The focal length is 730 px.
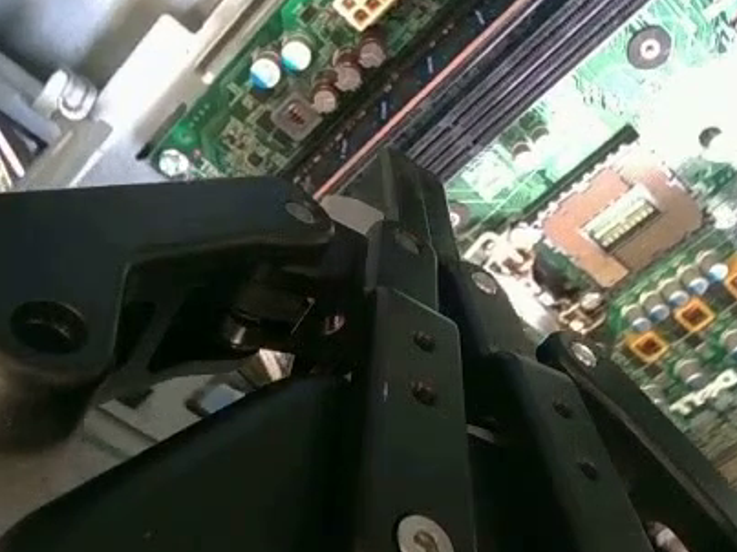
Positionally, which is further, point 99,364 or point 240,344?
point 240,344

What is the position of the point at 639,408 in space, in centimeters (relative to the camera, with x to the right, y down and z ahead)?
(4.1, 2.0, 11.1)

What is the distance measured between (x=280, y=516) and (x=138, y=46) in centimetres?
16.3

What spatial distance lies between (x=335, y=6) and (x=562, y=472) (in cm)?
13.2

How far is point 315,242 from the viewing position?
109 mm

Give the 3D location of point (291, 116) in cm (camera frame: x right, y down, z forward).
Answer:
(-2.1, -4.4, 19.6)

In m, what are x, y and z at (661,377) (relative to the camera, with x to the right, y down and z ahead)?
(0.104, 0.036, 0.260)

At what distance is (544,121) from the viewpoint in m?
0.205

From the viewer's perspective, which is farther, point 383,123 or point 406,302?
point 383,123

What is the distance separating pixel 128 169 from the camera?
0.226 m

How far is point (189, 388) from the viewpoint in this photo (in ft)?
0.920

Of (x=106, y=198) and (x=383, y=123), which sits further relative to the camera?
(x=383, y=123)

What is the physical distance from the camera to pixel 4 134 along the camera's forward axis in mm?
205

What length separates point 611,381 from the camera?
114 millimetres

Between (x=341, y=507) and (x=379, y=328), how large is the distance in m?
0.027

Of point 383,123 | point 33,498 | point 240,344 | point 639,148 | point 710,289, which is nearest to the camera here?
point 33,498

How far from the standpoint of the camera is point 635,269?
0.231 m

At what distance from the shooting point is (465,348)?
4.27 inches

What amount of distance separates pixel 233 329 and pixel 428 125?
113 mm

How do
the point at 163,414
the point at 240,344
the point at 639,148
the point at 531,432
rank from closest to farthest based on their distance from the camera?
1. the point at 531,432
2. the point at 240,344
3. the point at 639,148
4. the point at 163,414

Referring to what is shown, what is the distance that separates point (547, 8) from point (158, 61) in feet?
0.355

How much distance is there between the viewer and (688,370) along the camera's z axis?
25.7 centimetres
